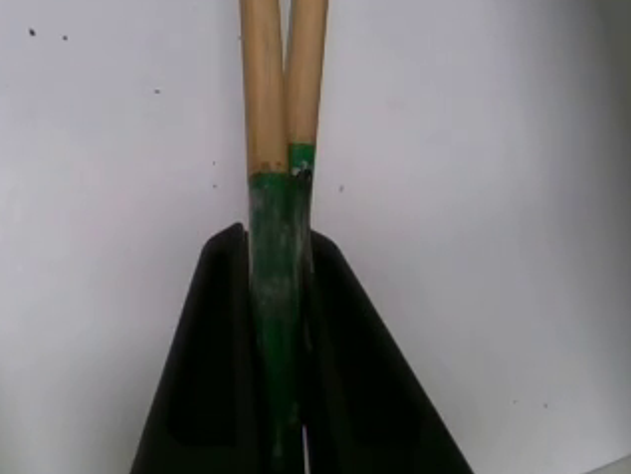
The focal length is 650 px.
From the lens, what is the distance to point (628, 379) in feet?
0.686

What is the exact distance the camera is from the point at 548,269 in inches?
7.98

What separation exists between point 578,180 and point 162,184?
0.123 m

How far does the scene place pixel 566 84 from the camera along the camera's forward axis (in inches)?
7.99

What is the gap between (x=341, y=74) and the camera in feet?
0.621

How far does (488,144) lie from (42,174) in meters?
0.130

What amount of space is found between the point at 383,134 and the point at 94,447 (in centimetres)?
12.4

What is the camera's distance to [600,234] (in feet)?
0.677

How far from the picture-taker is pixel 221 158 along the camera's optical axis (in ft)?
0.616

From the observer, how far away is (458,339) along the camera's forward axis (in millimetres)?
196

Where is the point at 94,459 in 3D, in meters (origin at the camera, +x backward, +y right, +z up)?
(-0.180, -0.065, -0.065)

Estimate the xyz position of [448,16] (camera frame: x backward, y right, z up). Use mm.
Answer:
(-196, 37, 63)

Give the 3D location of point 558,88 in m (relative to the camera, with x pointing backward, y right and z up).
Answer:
(-0.203, 0.070, 0.043)

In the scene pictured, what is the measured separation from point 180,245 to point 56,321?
0.138 ft

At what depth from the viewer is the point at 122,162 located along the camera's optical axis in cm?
18.2

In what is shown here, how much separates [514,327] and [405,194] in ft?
0.170

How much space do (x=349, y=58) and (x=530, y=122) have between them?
5.7cm

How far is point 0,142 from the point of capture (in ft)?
0.571
